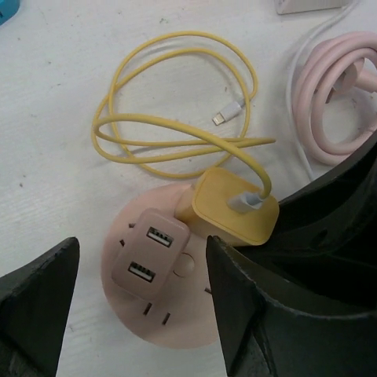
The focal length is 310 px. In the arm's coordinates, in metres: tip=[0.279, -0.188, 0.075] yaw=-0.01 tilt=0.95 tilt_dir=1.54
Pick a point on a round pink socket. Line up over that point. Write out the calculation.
Round pink socket: pixel (163, 330)
Where the gripper would land: (143, 241)
Gap right in the picture ≈ 0.014 m
Gap up in the picture ≈ -0.057 m
Picture right, in the arm's axes = (cos(yaw), sin(yaw)) = (cos(-0.01), sin(-0.01)) = (1.000, -0.010)
Picture up, in the arm's axes = (-sin(yaw), cos(yaw)) = (0.010, 1.000)
Move = gap right × picture right + gap up × picture up = 0.014 × (1.000, -0.010) + (-0.057) × (0.010, 1.000) = (0.013, -0.057) m
Target = tip + move = (0.279, -0.188) + (0.013, -0.057) = (0.292, -0.245) m
Distance to move = √(0.013² + (-0.057)²) = 0.058 m
Lined up already (within 0.02 m)? 0.058 ≥ 0.02, so no
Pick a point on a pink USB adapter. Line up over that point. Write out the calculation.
Pink USB adapter: pixel (148, 255)
Where the gripper would land: (143, 241)
Gap right in the picture ≈ 0.003 m
Gap up in the picture ≈ -0.007 m
Picture right, in the arm's axes = (cos(yaw), sin(yaw)) = (cos(-0.01), sin(-0.01)) = (1.000, -0.010)
Picture up, in the arm's axes = (-sin(yaw), cos(yaw)) = (0.010, 1.000)
Move = gap right × picture right + gap up × picture up = 0.003 × (1.000, -0.010) + (-0.007) × (0.010, 1.000) = (0.003, -0.007) m
Target = tip + move = (0.279, -0.188) + (0.003, -0.007) = (0.282, -0.195) m
Distance to move = √(0.003² + (-0.007)²) = 0.008 m
Lined up already (within 0.02 m)? 0.008 < 0.02, so yes
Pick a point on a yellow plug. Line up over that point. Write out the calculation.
Yellow plug: pixel (234, 208)
Where the gripper would land: (143, 241)
Gap right in the picture ≈ 0.042 m
Gap up in the picture ≈ 0.015 m
Picture right, in the arm's axes = (cos(yaw), sin(yaw)) = (cos(-0.01), sin(-0.01)) = (1.000, -0.010)
Picture up, in the arm's axes = (-sin(yaw), cos(yaw)) = (0.010, 1.000)
Move = gap right × picture right + gap up × picture up = 0.042 × (1.000, -0.010) + 0.015 × (0.010, 1.000) = (0.042, 0.015) m
Target = tip + move = (0.279, -0.188) + (0.042, 0.015) = (0.321, -0.173) m
Distance to move = √(0.042² + 0.015²) = 0.045 m
Lined up already (within 0.02 m)? 0.045 ≥ 0.02, so no
